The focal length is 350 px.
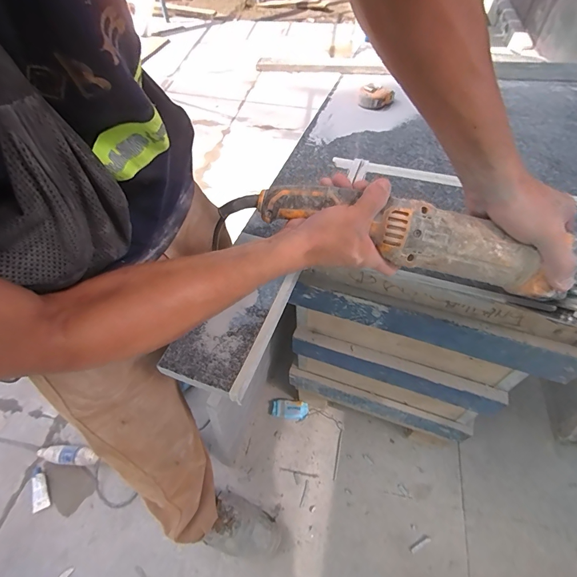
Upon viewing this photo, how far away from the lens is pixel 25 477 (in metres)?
0.97

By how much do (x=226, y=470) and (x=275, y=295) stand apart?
759 millimetres

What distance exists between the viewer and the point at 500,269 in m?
0.35

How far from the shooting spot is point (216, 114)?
6.931ft

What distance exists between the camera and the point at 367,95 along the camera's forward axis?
26.98 inches

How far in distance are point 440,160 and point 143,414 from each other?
0.62m

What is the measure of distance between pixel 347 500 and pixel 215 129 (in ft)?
6.38

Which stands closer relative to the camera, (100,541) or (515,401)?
(100,541)

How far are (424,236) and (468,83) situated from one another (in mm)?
128

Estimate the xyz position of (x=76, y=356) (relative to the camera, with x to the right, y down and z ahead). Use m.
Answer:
(-0.166, 0.053, 0.274)

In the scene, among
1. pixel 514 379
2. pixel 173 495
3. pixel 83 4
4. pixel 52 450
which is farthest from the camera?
pixel 52 450

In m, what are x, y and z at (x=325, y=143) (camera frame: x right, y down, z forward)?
(0.066, -0.260, 0.629)

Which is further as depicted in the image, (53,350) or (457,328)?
(457,328)

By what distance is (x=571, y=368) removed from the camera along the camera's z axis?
49.8 cm

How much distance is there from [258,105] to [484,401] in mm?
2168

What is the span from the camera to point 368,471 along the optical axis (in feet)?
3.20

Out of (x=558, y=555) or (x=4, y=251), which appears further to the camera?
(x=558, y=555)

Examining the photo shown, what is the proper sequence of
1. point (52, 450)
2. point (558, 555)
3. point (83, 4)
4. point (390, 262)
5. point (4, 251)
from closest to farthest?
1. point (83, 4)
2. point (4, 251)
3. point (390, 262)
4. point (558, 555)
5. point (52, 450)

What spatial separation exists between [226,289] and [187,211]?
0.28 metres

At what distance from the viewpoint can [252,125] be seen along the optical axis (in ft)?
6.69

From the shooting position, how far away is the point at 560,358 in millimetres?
492

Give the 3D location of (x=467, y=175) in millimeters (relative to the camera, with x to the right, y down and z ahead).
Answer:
(171, -108, 336)

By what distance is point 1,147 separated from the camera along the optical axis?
0.21m
